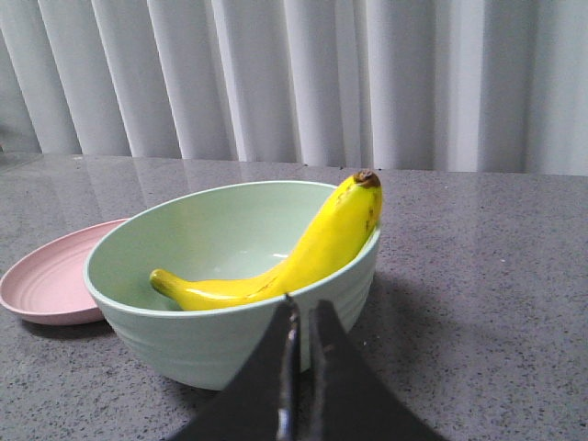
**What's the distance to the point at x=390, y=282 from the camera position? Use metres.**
Close to 0.405 metres.

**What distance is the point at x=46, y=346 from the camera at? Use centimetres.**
That's 37.5 centimetres.

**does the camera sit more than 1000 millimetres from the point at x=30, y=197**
No

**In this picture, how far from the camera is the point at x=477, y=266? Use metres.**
About 0.413 metres from the camera.

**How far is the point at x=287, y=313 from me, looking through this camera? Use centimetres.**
The point at x=287, y=313 sits about 10.4 centimetres away.

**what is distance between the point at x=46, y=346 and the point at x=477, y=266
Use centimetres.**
Somewhere around 37.8 centimetres.

